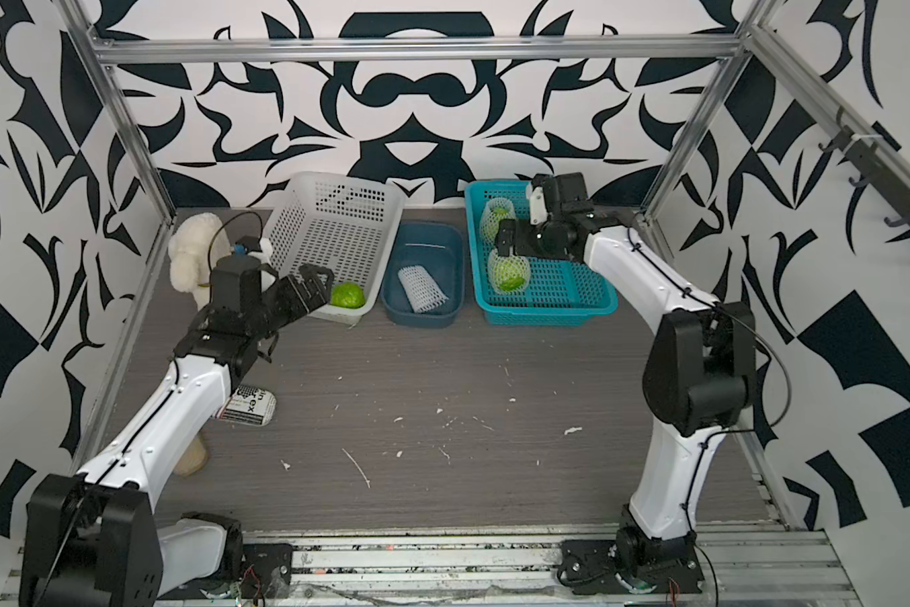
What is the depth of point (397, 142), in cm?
113.1
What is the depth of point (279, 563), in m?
0.76
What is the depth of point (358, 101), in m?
1.06
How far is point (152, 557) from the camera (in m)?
0.44
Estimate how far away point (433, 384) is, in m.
0.96
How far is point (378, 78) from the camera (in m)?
1.01
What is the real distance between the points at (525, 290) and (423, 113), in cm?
43.0
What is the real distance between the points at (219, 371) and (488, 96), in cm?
77.3
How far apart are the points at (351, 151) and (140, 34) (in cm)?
46.1
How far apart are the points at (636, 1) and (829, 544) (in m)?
0.93
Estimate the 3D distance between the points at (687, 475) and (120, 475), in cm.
60.0
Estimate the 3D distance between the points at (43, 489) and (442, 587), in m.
0.57
